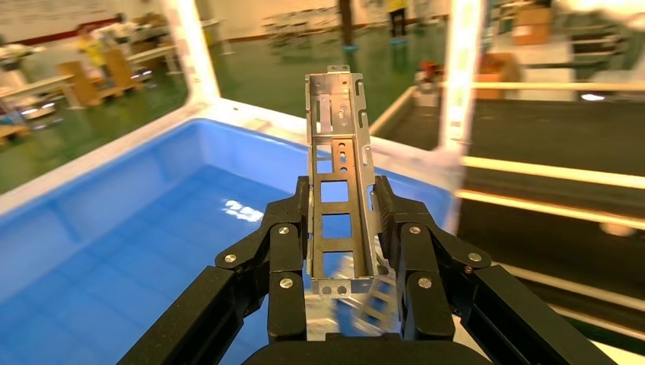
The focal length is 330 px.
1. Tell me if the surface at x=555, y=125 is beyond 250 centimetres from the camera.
No
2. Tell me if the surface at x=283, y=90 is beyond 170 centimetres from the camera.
Yes
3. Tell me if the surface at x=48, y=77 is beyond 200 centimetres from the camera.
Yes
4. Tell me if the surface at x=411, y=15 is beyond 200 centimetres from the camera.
Yes
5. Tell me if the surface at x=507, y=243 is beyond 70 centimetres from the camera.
Yes
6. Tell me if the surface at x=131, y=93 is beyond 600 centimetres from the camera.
No
